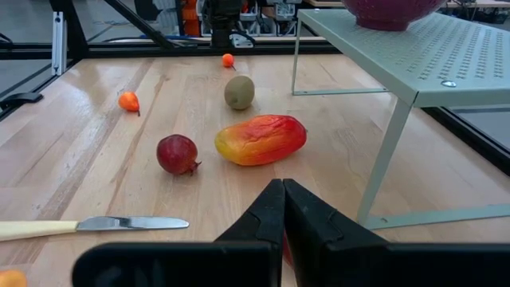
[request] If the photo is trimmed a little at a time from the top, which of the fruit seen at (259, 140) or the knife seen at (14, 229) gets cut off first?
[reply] the fruit
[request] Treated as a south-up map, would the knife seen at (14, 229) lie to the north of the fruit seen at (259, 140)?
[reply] yes
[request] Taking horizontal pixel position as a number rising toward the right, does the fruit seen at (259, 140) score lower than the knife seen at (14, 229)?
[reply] no
